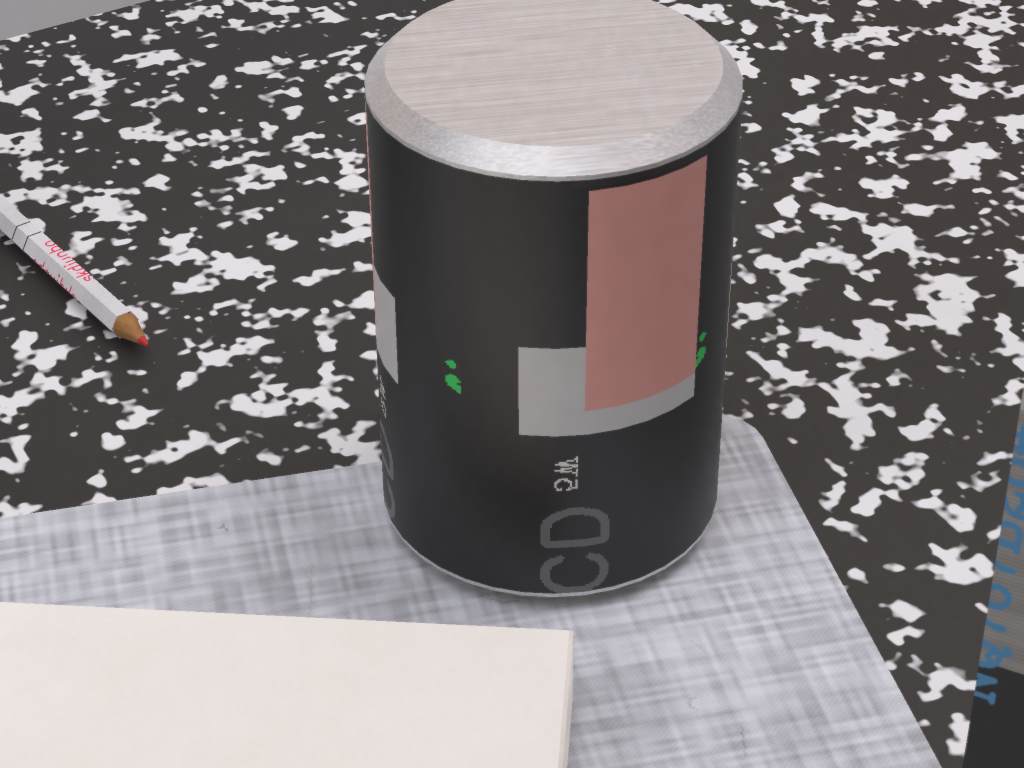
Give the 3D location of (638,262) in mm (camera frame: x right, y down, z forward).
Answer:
(24, -23, 428)

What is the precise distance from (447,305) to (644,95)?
55mm

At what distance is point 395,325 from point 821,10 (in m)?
0.296

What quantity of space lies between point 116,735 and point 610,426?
0.370 ft

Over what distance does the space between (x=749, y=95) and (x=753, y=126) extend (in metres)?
0.018

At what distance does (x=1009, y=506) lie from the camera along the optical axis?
0.908 feet

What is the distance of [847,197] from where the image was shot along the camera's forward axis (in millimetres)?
614

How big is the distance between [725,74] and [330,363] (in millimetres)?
154

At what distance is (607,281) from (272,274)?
175mm

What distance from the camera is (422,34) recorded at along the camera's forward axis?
1.476 feet

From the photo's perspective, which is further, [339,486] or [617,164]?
[339,486]

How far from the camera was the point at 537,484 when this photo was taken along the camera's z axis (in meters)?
0.456

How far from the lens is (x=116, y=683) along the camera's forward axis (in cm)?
42.9

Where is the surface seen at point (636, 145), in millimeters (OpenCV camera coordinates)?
(23, -44, 417)

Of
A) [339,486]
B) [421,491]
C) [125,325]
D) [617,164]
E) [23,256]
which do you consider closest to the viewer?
[617,164]

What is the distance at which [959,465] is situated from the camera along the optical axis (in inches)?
20.44

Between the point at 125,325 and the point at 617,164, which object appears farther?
the point at 125,325

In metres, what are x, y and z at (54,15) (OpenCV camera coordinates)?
(-0.184, -0.148, 0.909)

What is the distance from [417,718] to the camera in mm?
421

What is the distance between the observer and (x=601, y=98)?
429mm

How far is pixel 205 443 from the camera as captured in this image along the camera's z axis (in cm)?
52.7

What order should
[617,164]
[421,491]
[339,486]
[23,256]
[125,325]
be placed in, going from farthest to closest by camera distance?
[23,256], [125,325], [339,486], [421,491], [617,164]
